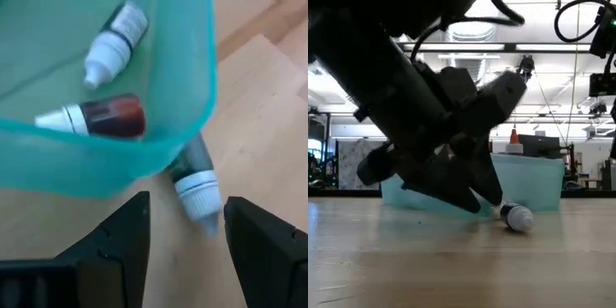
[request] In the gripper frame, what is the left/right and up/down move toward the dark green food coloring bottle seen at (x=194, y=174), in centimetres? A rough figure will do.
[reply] Right by 0 centimeters / up by 1 centimeter
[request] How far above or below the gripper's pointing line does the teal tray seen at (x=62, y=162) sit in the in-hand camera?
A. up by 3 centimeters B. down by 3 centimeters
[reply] A
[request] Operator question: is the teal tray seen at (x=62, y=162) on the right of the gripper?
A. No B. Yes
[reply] A
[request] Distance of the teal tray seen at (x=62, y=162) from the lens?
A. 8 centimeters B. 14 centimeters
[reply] A
